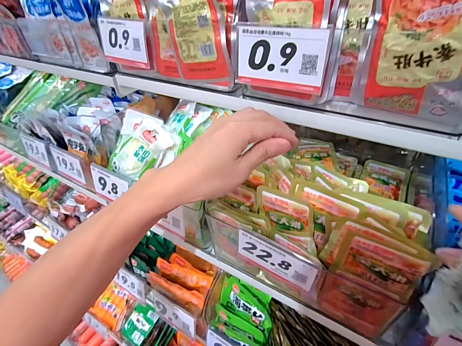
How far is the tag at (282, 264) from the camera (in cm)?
31.1
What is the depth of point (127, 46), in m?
0.39
